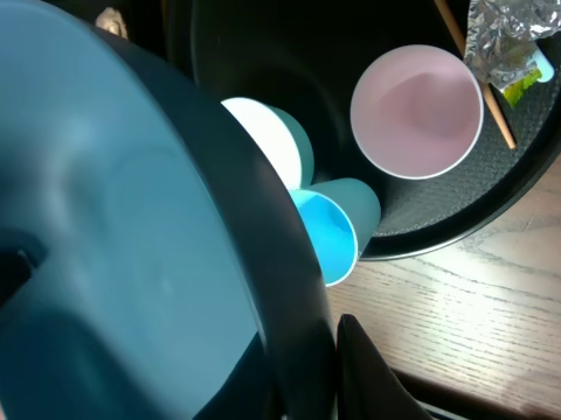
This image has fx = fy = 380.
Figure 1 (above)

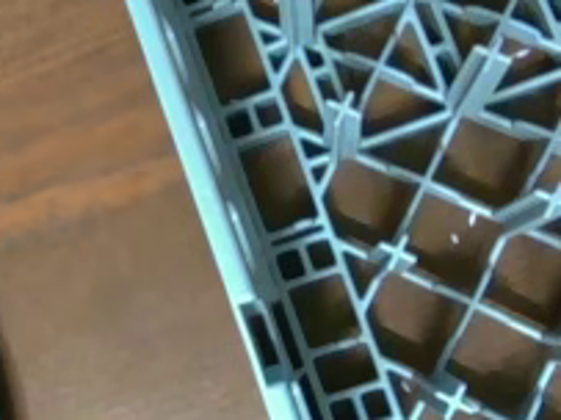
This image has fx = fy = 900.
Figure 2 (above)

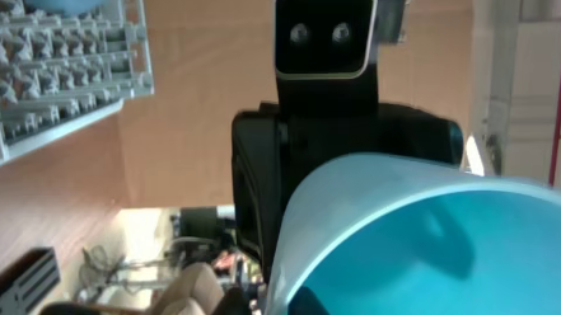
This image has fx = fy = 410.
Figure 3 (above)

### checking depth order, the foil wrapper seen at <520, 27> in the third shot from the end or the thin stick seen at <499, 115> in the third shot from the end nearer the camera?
The foil wrapper

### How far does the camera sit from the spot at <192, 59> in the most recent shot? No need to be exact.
0.88m

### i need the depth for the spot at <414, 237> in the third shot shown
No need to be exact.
0.14m

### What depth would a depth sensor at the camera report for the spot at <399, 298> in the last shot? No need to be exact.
0.14m

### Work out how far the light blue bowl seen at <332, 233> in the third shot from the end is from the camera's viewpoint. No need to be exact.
0.31m

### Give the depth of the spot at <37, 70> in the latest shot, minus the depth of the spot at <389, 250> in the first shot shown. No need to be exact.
0.27m

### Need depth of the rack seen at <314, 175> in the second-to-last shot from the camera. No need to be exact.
0.40m

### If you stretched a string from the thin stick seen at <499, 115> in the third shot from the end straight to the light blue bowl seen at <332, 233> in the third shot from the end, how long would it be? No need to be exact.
0.15m

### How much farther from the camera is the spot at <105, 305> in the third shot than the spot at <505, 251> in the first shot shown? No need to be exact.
2.27m

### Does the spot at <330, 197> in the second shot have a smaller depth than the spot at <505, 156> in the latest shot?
Yes

